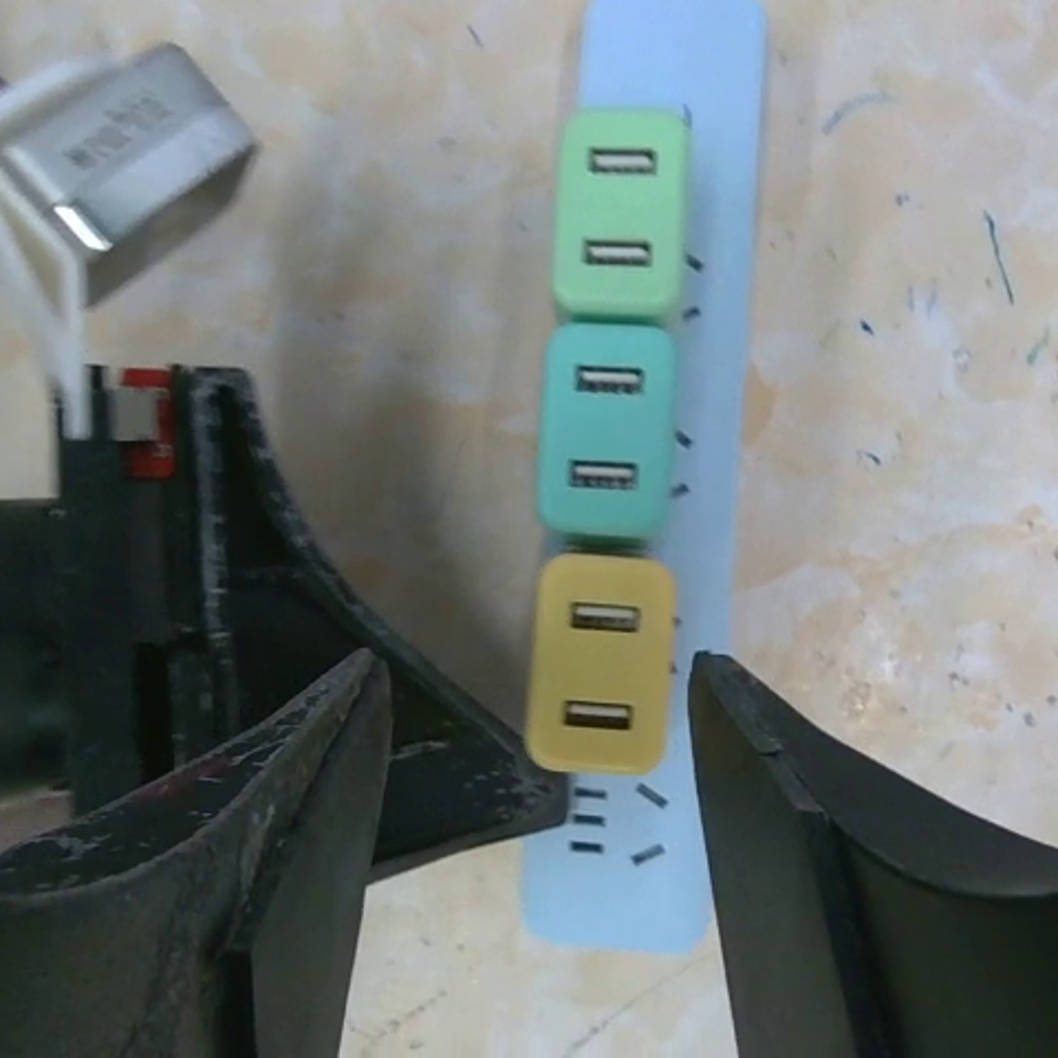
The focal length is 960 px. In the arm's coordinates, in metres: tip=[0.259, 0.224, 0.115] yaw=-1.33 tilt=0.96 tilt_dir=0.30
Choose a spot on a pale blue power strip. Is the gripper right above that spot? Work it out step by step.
Pale blue power strip: pixel (668, 49)
Going straight down, the gripper lands at: (559, 658)
Gap right in the picture ~ 0.023 m
Gap up in the picture ~ 0.143 m
Picture right, in the arm's axes = (cos(yaw), sin(yaw)) = (cos(-1.33), sin(-1.33)) = (0.238, -0.971)
Picture up, in the arm's axes = (-sin(yaw), cos(yaw)) = (0.971, 0.238)
Move = gap right * picture right + gap up * picture up = 0.023 * (0.238, -0.971) + 0.143 * (0.971, 0.238) = (0.144, 0.012) m
Goal = tip + move = (0.259, 0.224) + (0.144, 0.012) = (0.403, 0.236) m
Distance to move = sqrt(0.144**2 + 0.012**2) = 0.144 m
Lined up (within 0.02 m)? 0.144 >= 0.02, so no
